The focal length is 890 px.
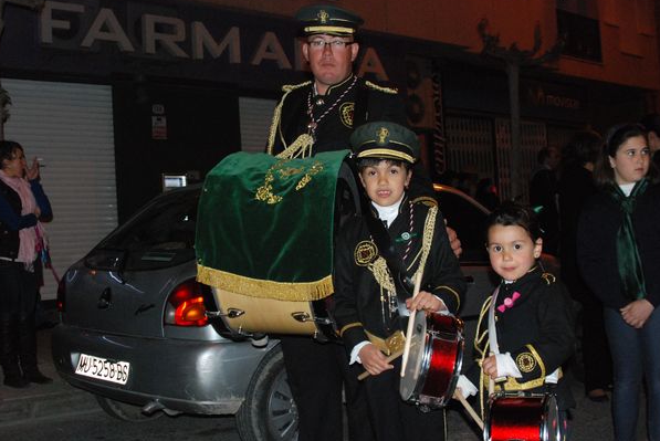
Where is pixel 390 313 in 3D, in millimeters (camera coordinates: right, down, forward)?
(232, 354, 3407)

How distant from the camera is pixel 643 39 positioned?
23.7 meters

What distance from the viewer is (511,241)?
12.0ft

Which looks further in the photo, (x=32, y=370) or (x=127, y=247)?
(x=32, y=370)

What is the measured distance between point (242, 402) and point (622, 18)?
2059 cm

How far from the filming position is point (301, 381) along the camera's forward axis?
376 cm

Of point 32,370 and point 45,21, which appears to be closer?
point 32,370

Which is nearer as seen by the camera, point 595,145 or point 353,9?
point 595,145

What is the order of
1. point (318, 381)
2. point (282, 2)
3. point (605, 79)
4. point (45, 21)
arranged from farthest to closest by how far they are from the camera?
1. point (605, 79)
2. point (282, 2)
3. point (45, 21)
4. point (318, 381)

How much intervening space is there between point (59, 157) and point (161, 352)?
24.9 feet

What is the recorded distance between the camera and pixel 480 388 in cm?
363

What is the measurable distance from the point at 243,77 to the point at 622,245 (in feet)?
32.3

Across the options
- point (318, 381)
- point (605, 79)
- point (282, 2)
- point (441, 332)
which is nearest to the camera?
point (441, 332)

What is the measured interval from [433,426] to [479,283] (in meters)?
3.10

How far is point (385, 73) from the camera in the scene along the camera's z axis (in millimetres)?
15578

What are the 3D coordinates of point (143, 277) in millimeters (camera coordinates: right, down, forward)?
(-1110, 342, 5324)

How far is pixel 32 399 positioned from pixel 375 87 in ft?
14.5

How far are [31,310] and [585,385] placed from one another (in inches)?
178

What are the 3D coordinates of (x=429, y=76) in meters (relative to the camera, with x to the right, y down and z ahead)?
(1.92, -2.77, 17.25)

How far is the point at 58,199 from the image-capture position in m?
12.0

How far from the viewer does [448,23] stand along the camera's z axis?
55.1ft

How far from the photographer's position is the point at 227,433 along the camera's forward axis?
612cm

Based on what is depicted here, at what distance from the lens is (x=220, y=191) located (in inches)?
140
